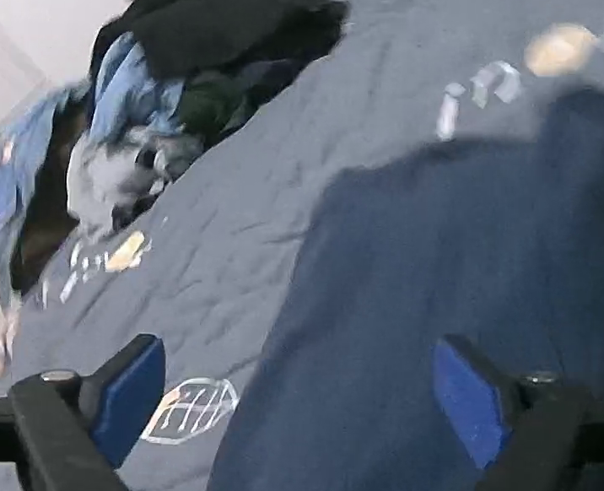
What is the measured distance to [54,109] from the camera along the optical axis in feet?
4.203

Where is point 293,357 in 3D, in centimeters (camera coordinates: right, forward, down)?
(-0.4, 34.5, 6.2)

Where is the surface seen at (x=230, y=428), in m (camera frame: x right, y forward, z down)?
(-0.040, 0.347, 0.105)

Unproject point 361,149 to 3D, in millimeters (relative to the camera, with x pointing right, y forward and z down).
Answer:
(49, 515, -79)

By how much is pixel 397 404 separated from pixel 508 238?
91 mm

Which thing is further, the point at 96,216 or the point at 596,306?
the point at 96,216

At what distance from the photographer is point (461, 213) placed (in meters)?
0.324

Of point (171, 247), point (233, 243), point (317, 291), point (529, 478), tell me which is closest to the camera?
point (529, 478)

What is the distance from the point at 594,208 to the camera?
0.240m

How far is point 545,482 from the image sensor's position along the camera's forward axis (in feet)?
0.224

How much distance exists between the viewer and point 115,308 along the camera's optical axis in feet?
2.170

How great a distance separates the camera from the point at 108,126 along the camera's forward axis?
853 millimetres

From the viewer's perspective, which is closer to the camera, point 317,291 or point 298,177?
point 317,291

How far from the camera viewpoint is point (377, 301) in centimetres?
32.8

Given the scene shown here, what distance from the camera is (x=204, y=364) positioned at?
17.79 inches

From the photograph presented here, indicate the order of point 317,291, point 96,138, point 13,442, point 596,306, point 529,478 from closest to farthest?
1. point 529,478
2. point 13,442
3. point 596,306
4. point 317,291
5. point 96,138

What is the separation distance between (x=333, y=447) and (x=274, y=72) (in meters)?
0.626

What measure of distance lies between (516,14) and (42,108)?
1129mm

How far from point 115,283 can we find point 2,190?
70.7 cm

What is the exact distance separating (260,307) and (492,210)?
0.204m

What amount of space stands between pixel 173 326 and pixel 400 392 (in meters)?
0.296

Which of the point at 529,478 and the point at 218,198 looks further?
the point at 218,198

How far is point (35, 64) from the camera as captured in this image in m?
2.431
